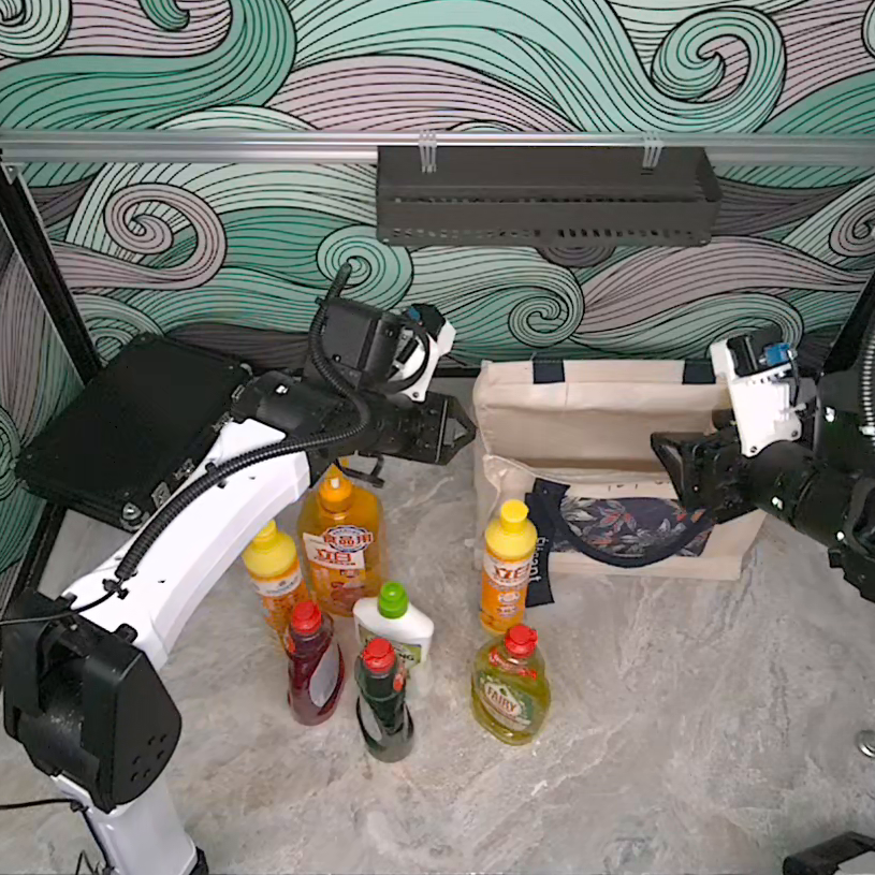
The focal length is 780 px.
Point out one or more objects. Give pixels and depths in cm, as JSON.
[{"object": "dark green bottle red cap", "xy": [388, 727], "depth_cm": 77.3}, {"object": "yellow-green bottle red cap", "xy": [513, 693], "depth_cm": 79.1}, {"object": "small metal bolt", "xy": [872, 743], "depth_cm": 84.8}, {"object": "white bottle green cap", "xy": [390, 615], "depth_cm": 78.3}, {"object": "red liquid bottle red cap", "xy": [316, 685], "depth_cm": 80.3}]
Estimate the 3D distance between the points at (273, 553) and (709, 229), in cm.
62.7
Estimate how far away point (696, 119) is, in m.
0.966
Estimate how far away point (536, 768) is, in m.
0.852
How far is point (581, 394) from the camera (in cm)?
94.6
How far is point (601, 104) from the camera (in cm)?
95.0
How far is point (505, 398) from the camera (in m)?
0.922
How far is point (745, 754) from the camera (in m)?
0.860
